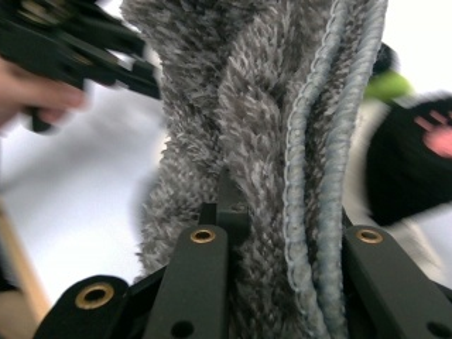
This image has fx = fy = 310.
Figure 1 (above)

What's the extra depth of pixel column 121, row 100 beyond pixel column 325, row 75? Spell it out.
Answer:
Twenty-nine centimetres
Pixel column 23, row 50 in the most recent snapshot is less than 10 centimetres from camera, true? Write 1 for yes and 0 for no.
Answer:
0
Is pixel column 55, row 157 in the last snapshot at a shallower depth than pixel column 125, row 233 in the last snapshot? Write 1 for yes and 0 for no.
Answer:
0
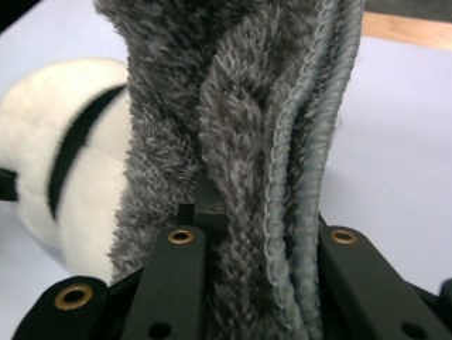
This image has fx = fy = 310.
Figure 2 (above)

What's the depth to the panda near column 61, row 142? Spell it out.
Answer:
Nineteen centimetres
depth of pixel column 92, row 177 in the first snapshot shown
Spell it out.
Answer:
Thirty-two centimetres
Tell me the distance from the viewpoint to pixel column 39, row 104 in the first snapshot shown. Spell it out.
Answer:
Twenty-four centimetres
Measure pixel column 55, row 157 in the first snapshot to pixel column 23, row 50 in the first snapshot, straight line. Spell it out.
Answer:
Eighteen centimetres
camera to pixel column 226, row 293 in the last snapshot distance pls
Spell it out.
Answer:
Eight centimetres
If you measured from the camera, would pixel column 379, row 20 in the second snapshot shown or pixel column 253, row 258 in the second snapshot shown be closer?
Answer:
Pixel column 253, row 258 in the second snapshot shown
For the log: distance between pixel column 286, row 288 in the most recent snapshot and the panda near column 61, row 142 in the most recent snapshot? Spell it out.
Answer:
Seventeen centimetres
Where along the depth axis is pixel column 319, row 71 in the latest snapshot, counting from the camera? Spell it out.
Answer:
Eight centimetres
